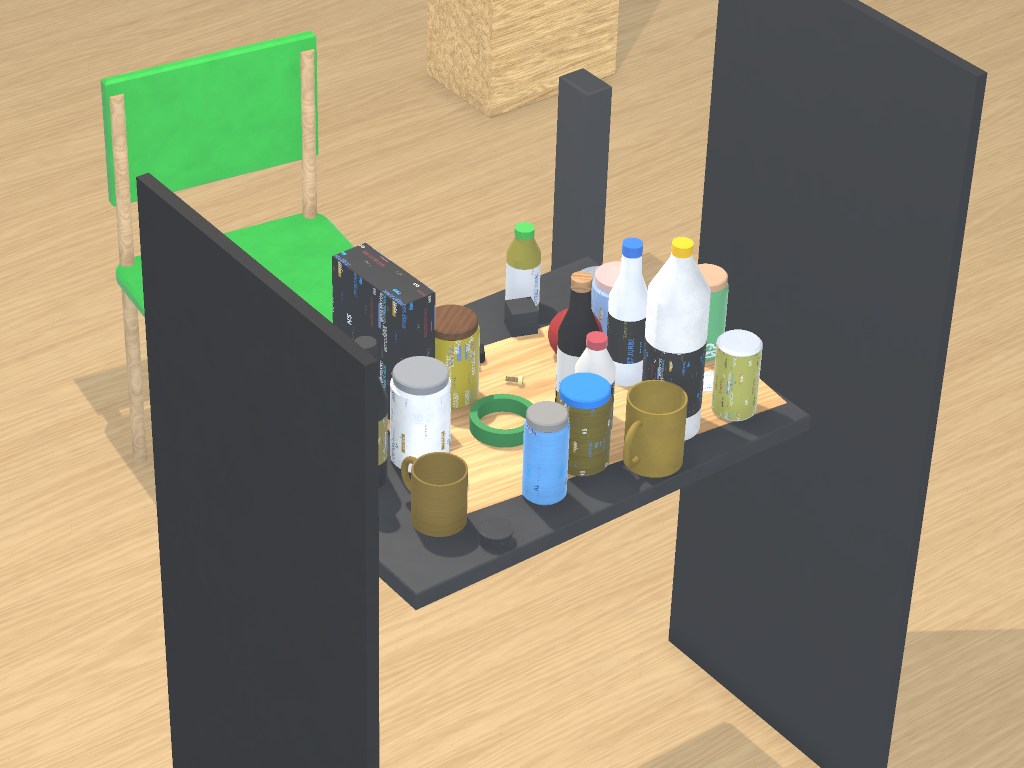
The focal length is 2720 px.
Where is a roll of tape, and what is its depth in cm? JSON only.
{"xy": [494, 406], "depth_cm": 394.7}
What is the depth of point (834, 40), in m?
4.029
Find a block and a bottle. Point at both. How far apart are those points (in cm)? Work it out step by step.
Block: pixel (521, 317), depth ≈ 409.5 cm
Bottle: pixel (678, 328), depth ≈ 379.1 cm
Offset in the image plane ≈ 21.9 cm
Depth offset = 409.5 - 379.1 = 30.4 cm
Straight-line distance = sqrt(offset in the image plane^2 + depth offset^2) = sqrt(21.9^2 + 30.4^2) = 37.5 cm
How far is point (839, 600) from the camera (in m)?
4.498
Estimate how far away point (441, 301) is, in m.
5.866
